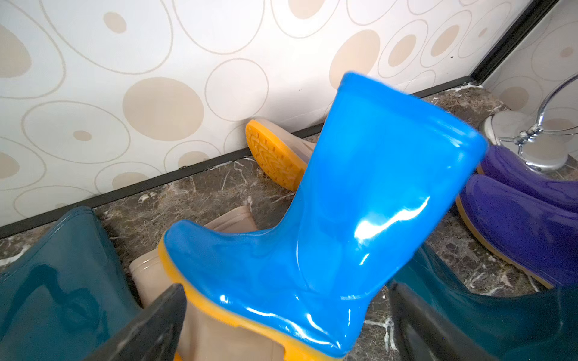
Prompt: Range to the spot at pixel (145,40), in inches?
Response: 9.0

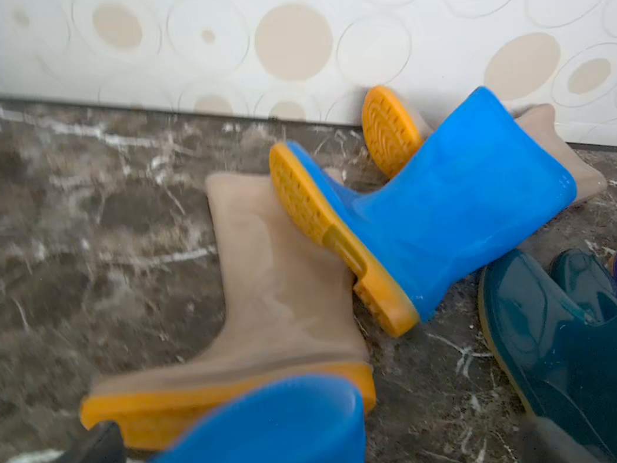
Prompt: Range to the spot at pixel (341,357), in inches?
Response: 13.7

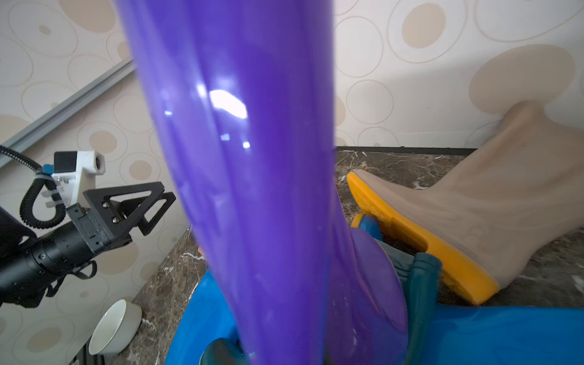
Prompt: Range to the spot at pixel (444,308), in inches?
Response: 9.5

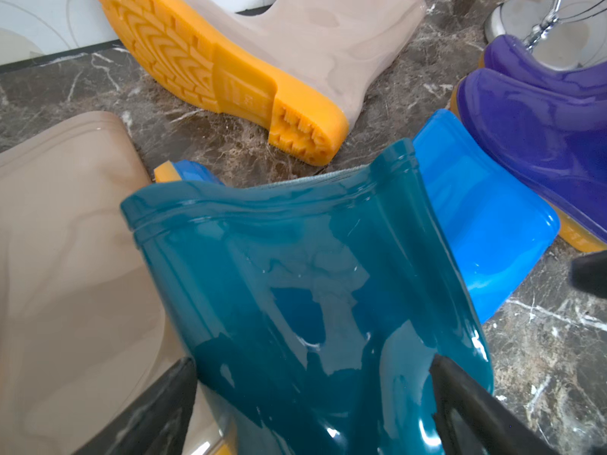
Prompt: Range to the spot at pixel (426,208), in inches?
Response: 5.5

